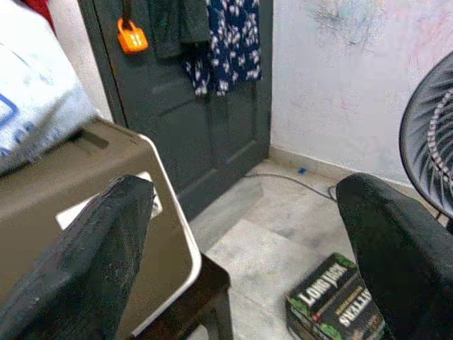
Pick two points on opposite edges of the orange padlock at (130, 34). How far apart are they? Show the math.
Real size ≈ 6.3 cm
Opposite edges: (118, 39), (142, 30)
Size in pixels = √((142 − 118)² + (39 − 30)²) = 26 px
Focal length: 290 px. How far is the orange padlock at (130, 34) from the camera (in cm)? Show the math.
Depth = focal length × real size ÷ size in pixels = 290 × 6.3 ÷ 26 = 70.3 cm
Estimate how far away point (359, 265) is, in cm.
8.8
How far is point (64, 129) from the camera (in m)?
0.337
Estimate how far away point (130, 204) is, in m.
0.078
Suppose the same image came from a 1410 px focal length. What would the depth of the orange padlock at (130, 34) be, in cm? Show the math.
Depth = focal length × real size ÷ size in pixels = 1410 × 6.3 ÷ 26 = 341.7 cm
